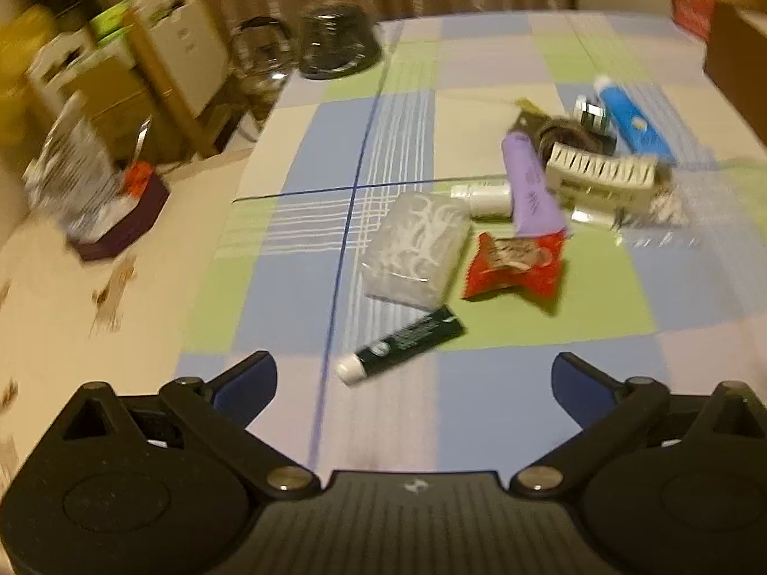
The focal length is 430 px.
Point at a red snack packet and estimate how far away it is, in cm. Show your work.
Location: (505, 262)
Endpoints: (470, 264), (560, 264)
Apparent size = 560 - 470 = 90 px
Physical size: about 5.9 cm
Depth = focal length * physical size / apparent size = 430 * 5.9 / 90 = 28.2 cm
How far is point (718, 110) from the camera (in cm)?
40.1
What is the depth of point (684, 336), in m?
0.24
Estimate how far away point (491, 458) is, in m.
0.21
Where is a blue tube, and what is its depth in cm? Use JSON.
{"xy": [636, 128], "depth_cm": 36.6}
